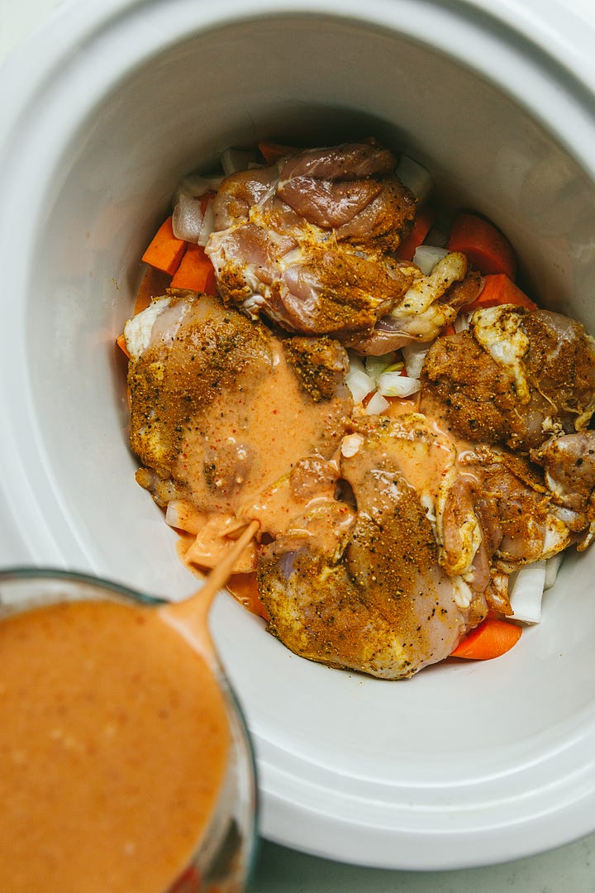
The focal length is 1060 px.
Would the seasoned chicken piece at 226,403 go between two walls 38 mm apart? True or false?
false
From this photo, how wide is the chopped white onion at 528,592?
It's about 14 mm across.
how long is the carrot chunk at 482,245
Roughly 35 mm.
